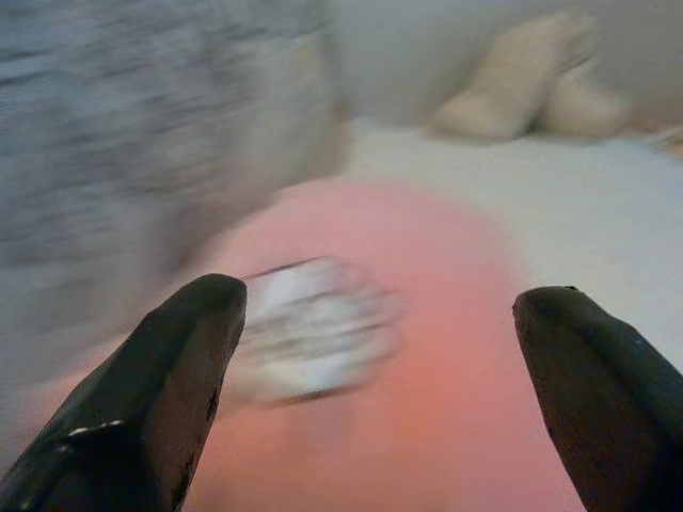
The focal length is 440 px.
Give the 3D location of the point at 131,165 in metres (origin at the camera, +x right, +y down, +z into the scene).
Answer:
(-0.099, -0.043, 0.204)

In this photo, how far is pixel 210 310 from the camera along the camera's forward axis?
8.3 centimetres

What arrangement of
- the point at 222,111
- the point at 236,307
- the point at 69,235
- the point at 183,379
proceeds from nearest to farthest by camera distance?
1. the point at 183,379
2. the point at 236,307
3. the point at 69,235
4. the point at 222,111

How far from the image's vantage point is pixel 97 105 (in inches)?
7.26

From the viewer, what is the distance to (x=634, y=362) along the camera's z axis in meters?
0.067

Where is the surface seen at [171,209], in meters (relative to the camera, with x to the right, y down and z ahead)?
(-0.093, -0.026, 0.236)

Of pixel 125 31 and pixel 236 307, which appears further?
pixel 125 31

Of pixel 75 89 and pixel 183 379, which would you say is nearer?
pixel 183 379

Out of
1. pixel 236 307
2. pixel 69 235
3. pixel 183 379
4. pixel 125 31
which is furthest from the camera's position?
pixel 125 31

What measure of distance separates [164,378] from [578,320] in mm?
71

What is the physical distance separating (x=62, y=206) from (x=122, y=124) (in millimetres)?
56

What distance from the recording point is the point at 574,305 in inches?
3.37

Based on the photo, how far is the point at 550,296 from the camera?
9.3 cm

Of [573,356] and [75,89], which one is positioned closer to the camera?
[573,356]

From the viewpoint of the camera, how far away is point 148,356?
0.216 ft

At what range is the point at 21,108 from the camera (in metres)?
0.150

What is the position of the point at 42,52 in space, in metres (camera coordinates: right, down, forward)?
(-0.111, -0.075, 0.160)

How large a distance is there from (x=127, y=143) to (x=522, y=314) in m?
0.188

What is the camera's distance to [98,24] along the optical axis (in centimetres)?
19.2

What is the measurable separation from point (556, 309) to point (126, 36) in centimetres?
22.8

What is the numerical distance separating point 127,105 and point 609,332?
0.215 m

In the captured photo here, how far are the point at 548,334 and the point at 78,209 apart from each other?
6.69 inches

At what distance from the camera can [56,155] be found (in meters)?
0.161
